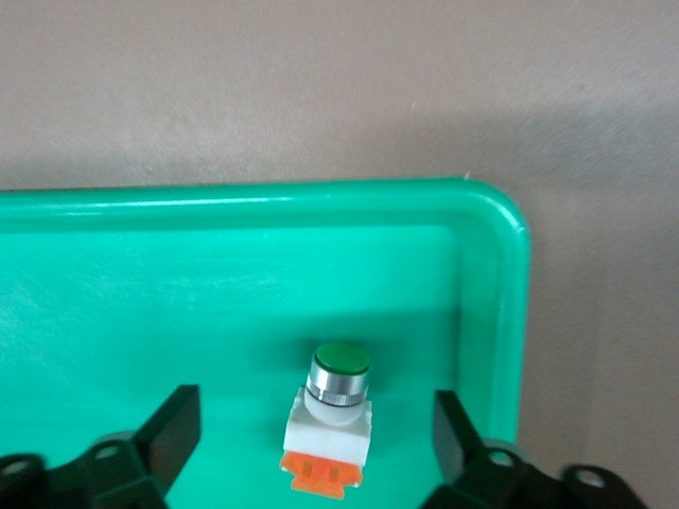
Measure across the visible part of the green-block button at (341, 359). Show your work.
Actual span ≈ 2.3 cm
Edge pixels: (316, 359), (368, 359)
Span in pixels = 368 - 316 = 52 px
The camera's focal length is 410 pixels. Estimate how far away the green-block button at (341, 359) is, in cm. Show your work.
Distance from the camera = focal length · actual span / span in pixels = 410 · 2.3 / 52 = 18.1 cm
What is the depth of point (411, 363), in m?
0.197
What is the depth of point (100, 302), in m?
0.202
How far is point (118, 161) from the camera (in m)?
0.186
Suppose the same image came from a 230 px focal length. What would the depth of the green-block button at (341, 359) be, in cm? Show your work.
Distance from the camera = focal length · actual span / span in pixels = 230 · 2.3 / 52 = 10.2 cm
